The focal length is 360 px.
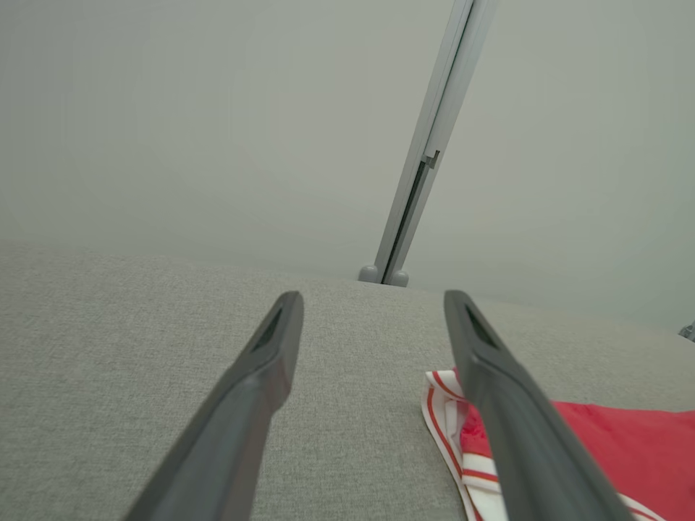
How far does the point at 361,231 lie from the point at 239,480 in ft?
2.199

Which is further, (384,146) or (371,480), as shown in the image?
(384,146)

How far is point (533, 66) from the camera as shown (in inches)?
24.42

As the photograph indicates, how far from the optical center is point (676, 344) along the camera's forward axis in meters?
0.506

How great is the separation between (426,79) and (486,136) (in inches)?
6.29

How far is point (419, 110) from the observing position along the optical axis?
635 millimetres

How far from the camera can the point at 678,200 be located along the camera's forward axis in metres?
0.785

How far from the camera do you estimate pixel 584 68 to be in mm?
629

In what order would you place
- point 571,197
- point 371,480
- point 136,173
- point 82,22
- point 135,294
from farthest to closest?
point 571,197 → point 136,173 → point 82,22 → point 135,294 → point 371,480

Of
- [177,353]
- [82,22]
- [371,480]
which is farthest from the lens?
[82,22]

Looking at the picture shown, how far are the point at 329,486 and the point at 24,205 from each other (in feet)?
2.373

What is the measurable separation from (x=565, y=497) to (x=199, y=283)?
343 mm

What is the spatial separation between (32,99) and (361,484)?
70.6 cm

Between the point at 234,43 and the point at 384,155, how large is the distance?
0.292 m

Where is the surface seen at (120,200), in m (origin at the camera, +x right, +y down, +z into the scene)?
(-0.388, -0.103, 0.643)

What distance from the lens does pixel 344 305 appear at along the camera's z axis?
36.3 centimetres

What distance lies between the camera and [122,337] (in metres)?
0.256

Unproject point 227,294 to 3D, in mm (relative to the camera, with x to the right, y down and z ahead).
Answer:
(-109, 32, 335)

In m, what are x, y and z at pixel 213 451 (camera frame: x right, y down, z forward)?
(-0.024, 0.034, 0.063)

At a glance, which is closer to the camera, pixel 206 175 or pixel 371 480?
pixel 371 480

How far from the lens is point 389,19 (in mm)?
568

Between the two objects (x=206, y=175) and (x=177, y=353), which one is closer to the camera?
(x=177, y=353)

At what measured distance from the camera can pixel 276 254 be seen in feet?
2.378
